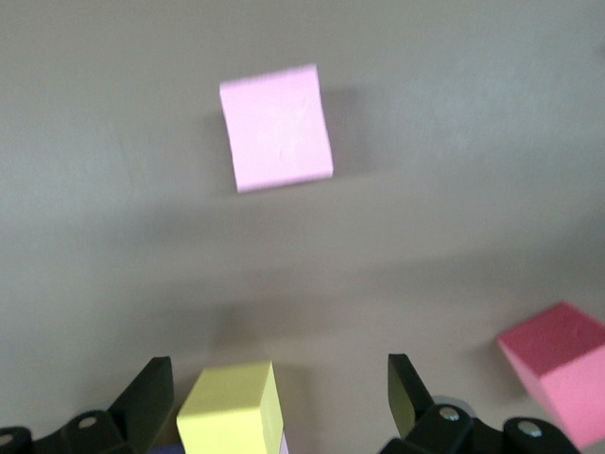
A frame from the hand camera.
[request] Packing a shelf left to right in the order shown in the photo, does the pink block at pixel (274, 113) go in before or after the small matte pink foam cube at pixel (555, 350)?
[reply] before
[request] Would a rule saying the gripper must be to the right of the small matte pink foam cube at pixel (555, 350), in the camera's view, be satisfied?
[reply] no
